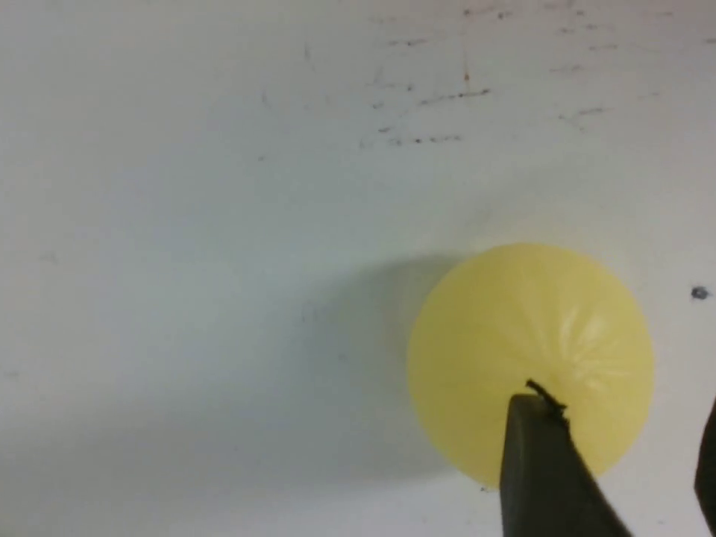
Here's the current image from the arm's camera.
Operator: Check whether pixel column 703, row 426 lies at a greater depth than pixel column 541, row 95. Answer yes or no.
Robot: no
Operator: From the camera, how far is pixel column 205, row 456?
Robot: 0.176 m
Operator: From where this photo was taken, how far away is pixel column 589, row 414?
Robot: 0.136 m
